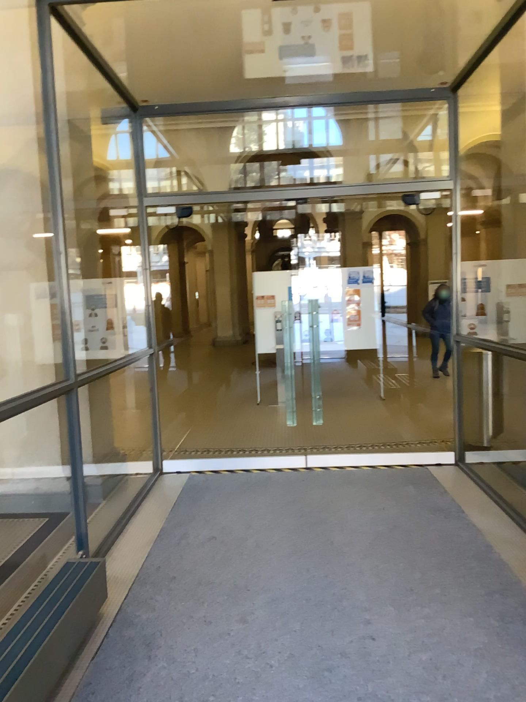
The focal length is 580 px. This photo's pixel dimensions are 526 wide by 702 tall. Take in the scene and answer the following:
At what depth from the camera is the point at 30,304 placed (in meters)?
4.52

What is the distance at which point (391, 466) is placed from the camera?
491 cm

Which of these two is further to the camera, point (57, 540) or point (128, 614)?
point (57, 540)

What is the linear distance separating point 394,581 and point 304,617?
585mm

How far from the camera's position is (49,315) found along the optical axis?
4.57 metres

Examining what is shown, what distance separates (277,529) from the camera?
390 cm

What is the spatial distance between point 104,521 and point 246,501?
3.50ft

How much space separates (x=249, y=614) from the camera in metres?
2.88

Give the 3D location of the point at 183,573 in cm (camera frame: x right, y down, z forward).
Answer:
(-45, 132, 335)

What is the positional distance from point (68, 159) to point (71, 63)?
0.71 m

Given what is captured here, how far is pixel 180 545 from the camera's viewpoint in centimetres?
371

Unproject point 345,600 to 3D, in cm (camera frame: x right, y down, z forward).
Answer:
(42, 131, 296)

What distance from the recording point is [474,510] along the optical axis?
4.00 m

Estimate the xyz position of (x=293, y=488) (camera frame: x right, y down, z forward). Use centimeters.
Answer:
(25, 116, 468)

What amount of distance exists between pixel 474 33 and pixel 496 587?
11.1ft

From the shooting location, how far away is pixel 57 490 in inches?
183

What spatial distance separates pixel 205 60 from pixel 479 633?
3803mm

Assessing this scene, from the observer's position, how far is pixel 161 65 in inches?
158

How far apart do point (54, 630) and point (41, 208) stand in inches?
124
